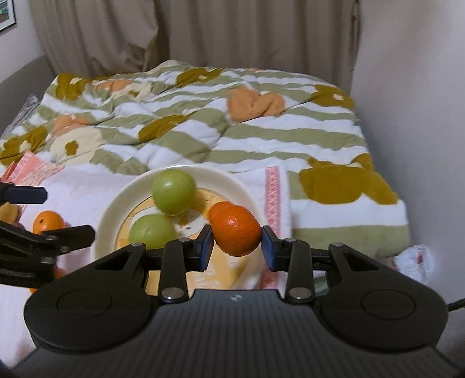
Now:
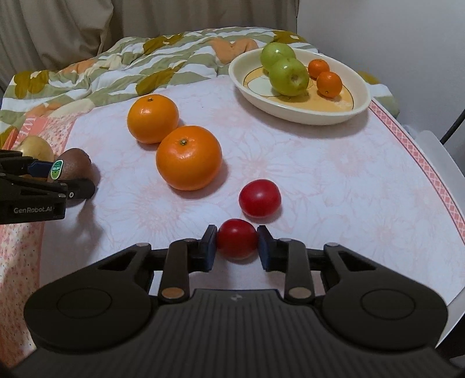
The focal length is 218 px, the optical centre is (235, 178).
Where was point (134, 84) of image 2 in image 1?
[141, 127]
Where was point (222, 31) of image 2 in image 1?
[263, 75]
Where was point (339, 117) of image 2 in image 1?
hidden
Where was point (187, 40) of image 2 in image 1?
[220, 81]
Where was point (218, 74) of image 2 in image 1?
[222, 136]
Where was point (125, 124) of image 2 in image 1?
hidden
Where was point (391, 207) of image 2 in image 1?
out of view
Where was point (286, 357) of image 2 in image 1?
on the gripper
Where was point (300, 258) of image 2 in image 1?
on the gripper
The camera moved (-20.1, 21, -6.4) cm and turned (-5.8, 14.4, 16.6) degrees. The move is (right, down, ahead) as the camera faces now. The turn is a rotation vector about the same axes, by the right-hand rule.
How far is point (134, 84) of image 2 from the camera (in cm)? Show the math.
In image 1: (141, 127)
Lens distortion: too large to triangulate
Estimated depth ≈ 65.8 cm
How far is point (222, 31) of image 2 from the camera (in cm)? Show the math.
In image 1: (263, 75)
Lens distortion: too large to triangulate
Estimated depth ≈ 101.2 cm
